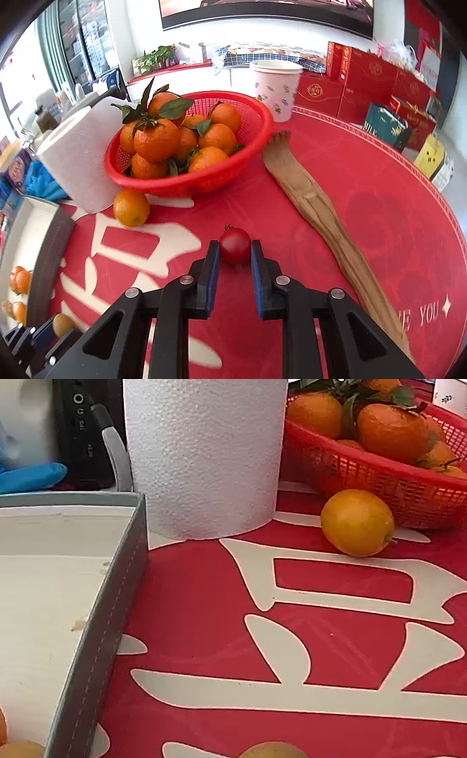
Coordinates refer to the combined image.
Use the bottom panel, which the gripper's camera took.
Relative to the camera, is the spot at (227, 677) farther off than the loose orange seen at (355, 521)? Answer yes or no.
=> no
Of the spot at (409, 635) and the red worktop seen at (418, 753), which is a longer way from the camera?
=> the spot at (409, 635)
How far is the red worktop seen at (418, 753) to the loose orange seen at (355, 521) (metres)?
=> 0.108 m
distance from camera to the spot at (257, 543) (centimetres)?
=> 21.4 cm
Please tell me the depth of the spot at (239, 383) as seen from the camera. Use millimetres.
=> 168 mm
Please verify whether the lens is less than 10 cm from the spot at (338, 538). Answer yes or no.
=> no
